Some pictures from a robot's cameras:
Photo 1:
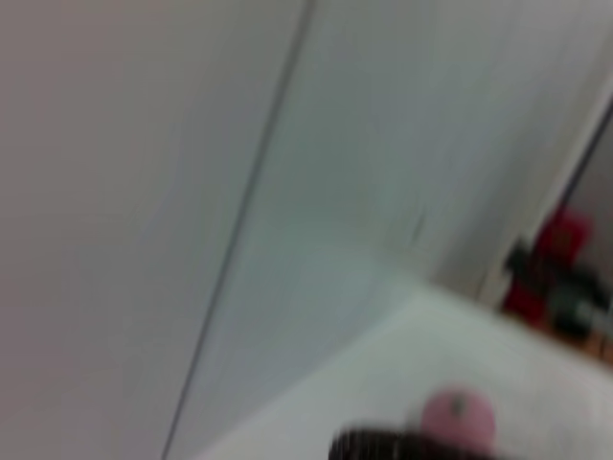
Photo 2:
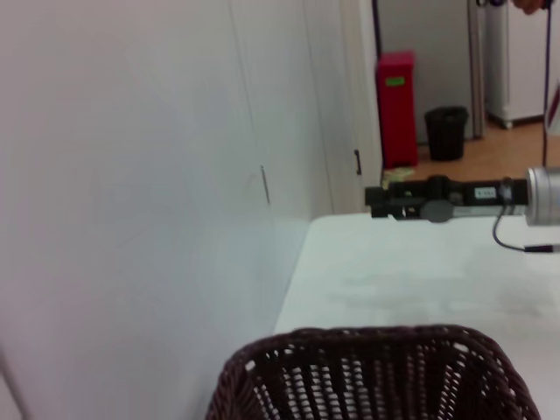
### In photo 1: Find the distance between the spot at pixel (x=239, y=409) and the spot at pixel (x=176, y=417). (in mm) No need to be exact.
96

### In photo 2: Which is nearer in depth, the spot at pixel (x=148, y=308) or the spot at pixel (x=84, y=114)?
spot at pixel (x=84, y=114)

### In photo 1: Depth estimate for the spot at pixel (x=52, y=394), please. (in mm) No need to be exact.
283

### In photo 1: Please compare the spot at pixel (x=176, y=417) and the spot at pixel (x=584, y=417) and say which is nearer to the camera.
spot at pixel (x=176, y=417)

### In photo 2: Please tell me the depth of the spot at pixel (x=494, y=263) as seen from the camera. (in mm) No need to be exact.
638

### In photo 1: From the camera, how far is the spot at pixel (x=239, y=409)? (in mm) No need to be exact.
480

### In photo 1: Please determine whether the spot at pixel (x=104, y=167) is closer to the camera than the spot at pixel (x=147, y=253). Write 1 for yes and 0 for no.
1

